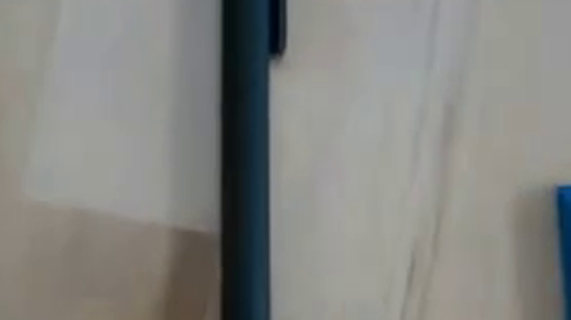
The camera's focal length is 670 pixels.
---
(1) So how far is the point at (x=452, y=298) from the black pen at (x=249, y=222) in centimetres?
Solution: About 4.5 cm apart.
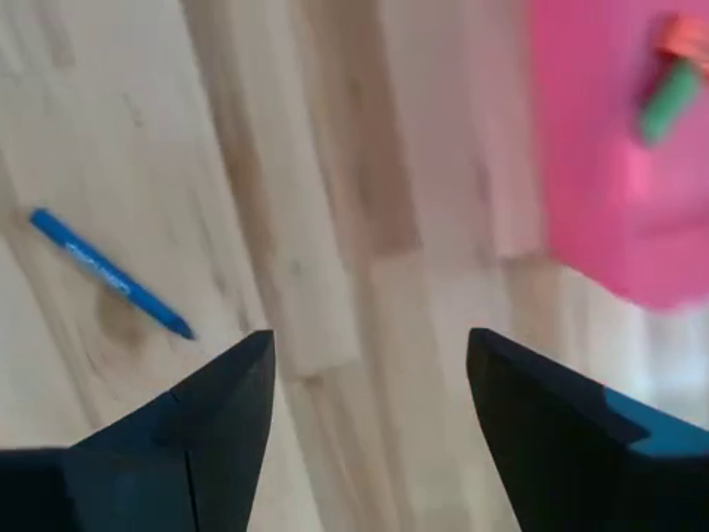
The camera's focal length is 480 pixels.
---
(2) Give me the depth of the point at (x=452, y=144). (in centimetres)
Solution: Close to 24.8 cm.
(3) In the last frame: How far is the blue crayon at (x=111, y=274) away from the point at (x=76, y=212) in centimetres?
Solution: Roughly 3.1 cm in a straight line.
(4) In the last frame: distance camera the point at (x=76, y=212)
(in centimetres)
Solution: It's about 20.5 cm away.
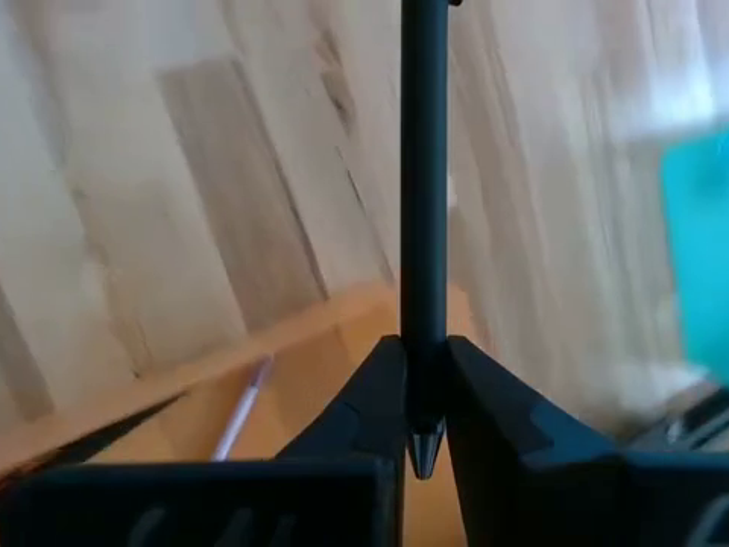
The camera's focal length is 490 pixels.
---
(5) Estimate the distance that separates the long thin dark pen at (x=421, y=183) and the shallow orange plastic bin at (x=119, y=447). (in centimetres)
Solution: It comes to 20.3 cm.
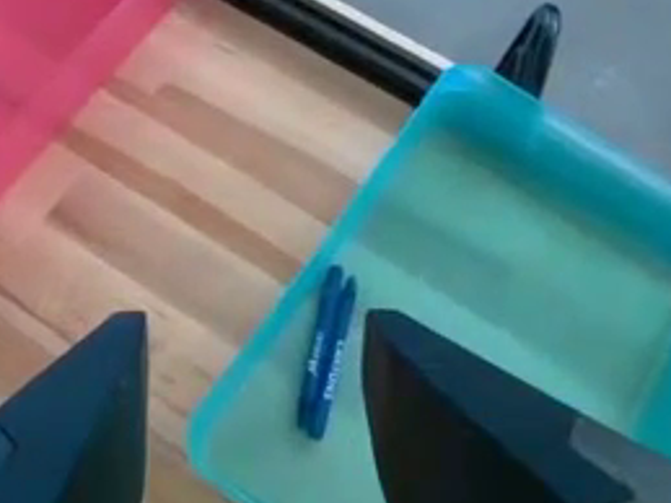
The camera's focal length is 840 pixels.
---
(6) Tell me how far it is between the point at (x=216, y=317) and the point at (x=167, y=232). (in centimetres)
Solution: I get 5.6 cm.
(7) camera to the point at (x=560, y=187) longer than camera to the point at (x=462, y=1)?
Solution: No
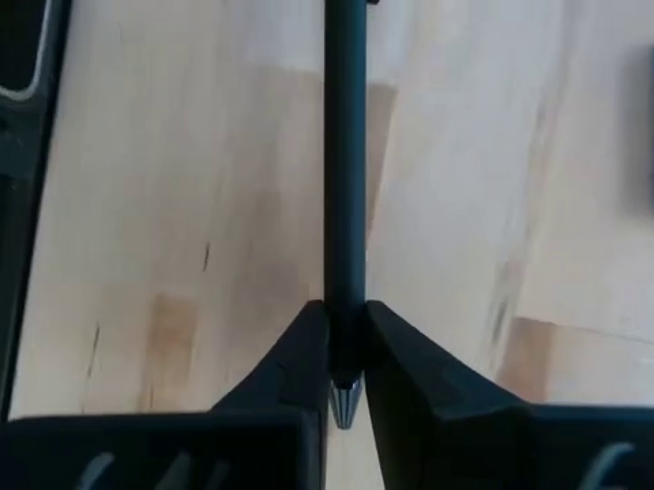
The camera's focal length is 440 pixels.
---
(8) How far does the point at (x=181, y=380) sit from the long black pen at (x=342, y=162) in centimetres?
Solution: 7.7 cm or so.
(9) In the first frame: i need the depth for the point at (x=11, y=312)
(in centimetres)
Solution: Roughly 12.8 cm from the viewpoint.
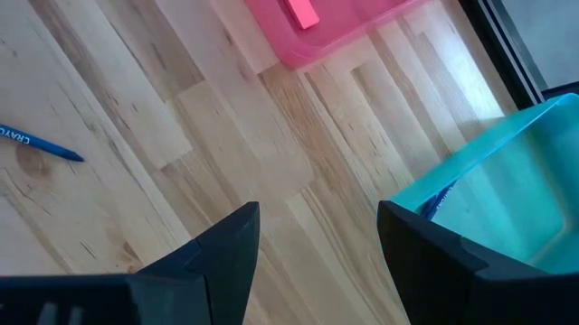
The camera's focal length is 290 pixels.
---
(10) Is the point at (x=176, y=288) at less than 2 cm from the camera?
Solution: No
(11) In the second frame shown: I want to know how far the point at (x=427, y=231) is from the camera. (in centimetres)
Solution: 25.3 cm from the camera.
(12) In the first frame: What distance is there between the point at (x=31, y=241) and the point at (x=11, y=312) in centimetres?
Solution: Roughly 1.6 cm.
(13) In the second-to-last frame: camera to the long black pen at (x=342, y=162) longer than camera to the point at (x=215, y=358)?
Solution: No
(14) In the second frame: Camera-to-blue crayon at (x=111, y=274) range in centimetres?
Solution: Somewhere near 20.9 cm.
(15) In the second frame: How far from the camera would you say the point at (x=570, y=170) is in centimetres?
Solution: Looks like 27.0 cm.
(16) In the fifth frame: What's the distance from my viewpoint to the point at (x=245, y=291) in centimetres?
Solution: The camera is 12.3 cm from the point at (x=245, y=291).
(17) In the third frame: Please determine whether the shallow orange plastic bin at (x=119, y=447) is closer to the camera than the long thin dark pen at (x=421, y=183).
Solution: No
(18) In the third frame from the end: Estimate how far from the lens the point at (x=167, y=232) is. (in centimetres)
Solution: 45.8 cm from the camera.
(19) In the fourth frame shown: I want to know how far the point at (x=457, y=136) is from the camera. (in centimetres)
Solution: It's roughly 50.8 cm from the lens.
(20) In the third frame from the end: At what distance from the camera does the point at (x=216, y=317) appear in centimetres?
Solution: That's 44.5 cm.
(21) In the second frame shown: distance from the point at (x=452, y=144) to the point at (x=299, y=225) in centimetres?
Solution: I'd say 9.0 cm.
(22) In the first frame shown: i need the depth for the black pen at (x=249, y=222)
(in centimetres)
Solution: It's about 13.4 cm away.
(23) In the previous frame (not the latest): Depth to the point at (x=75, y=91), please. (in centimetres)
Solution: The depth is 12.0 cm.
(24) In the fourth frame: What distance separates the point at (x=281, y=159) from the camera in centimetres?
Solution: About 49.0 cm from the camera.
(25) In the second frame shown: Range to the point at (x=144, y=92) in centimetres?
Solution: The point at (x=144, y=92) sits about 20.4 cm away.
